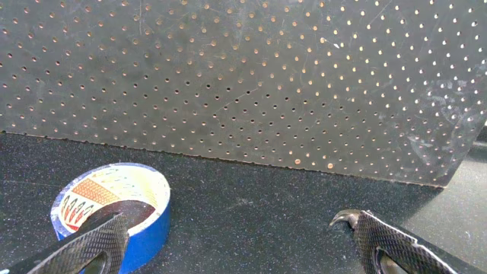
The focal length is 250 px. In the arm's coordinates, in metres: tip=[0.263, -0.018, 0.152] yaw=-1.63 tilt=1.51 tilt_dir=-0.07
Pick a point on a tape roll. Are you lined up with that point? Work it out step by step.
Tape roll: pixel (124, 186)
Spot straight below the gripper: below the image
Gap right in the image ≈ -0.104 m
Gap up in the image ≈ 0.119 m
Image right, in the arm's axes = (cos(yaw), sin(yaw)) = (cos(-1.63), sin(-1.63)) = (-0.059, -0.998)
Image up, in the arm's axes = (-sin(yaw), cos(yaw)) = (0.998, -0.059)
Move = gap right × image right + gap up × image up = -0.104 × (-0.059, -0.998) + 0.119 × (0.998, -0.059) = (0.125, 0.097) m
New position = tip + move = (0.263, -0.018) + (0.125, 0.097) = (0.388, 0.079) m
Distance to move = √(0.125² + 0.097²) = 0.158 m
Lined up (within 0.02 m)? 0.158 ≥ 0.02, so no
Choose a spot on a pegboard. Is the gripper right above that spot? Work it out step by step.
Pegboard: pixel (327, 86)
Spot straight below the gripper: below the image
Gap right in the image ≈ 0.111 m
Gap up in the image ≈ 0.247 m
Image right, in the arm's axes = (cos(yaw), sin(yaw)) = (cos(-1.63), sin(-1.63)) = (-0.059, -0.998)
Image up, in the arm's axes = (-sin(yaw), cos(yaw)) = (0.998, -0.059)
Move = gap right × image right + gap up × image up = 0.111 × (-0.059, -0.998) + 0.247 × (0.998, -0.059) = (0.240, -0.125) m
New position = tip + move = (0.263, -0.018) + (0.240, -0.125) = (0.503, -0.143) m
Distance to move = √(0.240² + (-0.125)²) = 0.271 m
Lined up (within 0.02 m)? 0.271 ≥ 0.02, so no
